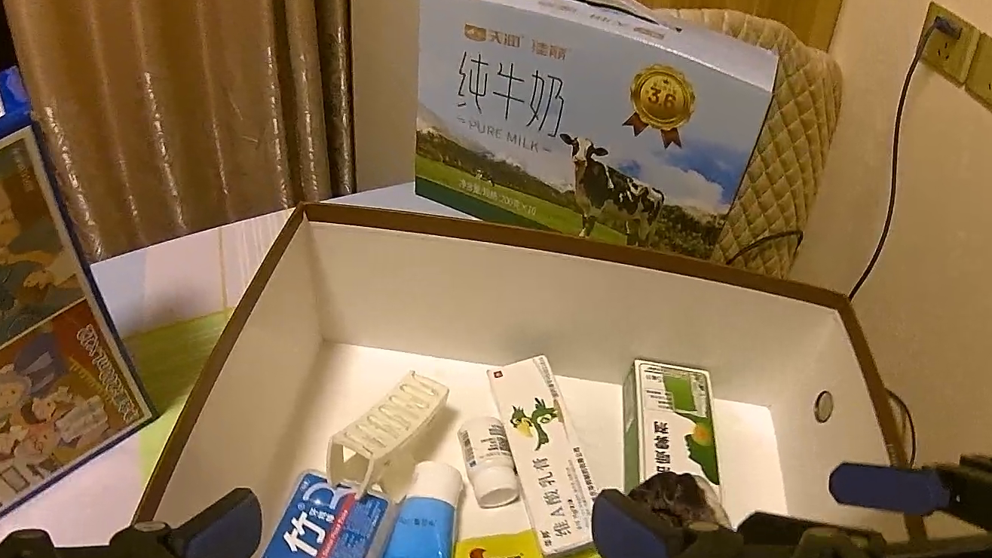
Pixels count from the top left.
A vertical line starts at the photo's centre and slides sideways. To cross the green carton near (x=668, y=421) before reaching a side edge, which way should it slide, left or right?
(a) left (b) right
(b)
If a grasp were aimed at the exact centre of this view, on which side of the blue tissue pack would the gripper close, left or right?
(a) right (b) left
(a)
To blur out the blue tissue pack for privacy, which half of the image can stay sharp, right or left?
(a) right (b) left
(a)
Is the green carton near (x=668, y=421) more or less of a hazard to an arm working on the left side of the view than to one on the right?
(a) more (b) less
(b)
